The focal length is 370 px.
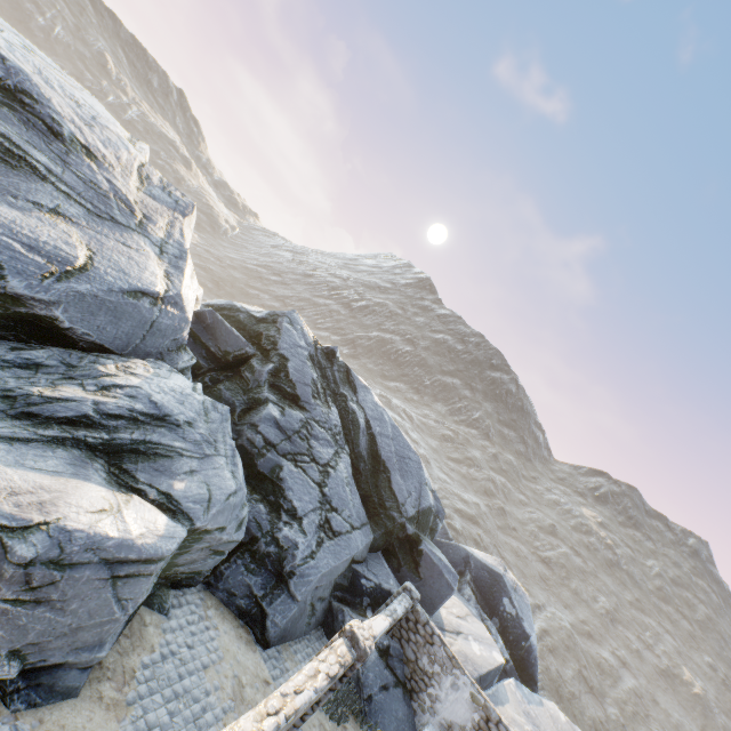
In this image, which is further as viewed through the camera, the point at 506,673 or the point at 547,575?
the point at 547,575

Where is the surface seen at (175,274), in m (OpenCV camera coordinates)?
(-6.10, -2.91, 11.72)

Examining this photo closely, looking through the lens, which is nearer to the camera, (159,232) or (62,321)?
(62,321)

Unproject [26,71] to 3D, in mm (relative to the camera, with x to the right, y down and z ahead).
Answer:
(-9425, -8185, 10172)

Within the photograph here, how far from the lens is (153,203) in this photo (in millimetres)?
13070

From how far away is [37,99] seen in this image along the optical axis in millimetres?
9961

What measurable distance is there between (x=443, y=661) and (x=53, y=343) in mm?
14814

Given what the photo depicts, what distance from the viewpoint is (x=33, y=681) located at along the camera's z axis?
557 centimetres

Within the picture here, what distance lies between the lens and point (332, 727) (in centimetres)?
991

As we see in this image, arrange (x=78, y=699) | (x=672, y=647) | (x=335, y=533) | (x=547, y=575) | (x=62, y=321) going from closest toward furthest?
(x=78, y=699)
(x=62, y=321)
(x=335, y=533)
(x=547, y=575)
(x=672, y=647)

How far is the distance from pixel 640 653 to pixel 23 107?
7375cm

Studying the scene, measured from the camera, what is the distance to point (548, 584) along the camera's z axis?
47.8 m

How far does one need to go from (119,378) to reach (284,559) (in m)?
6.77

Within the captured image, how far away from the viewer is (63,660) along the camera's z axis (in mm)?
5797

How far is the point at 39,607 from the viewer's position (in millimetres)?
5387

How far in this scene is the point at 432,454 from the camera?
57688 mm

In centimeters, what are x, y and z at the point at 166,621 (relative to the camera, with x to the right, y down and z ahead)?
(-456, 586, 836)

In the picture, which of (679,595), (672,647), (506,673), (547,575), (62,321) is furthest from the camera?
(679,595)

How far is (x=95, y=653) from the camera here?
20.2 ft

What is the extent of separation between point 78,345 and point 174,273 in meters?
3.81

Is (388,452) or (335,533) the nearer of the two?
(335,533)

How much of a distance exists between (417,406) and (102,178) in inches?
2754

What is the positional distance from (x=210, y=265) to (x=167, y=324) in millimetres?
77087
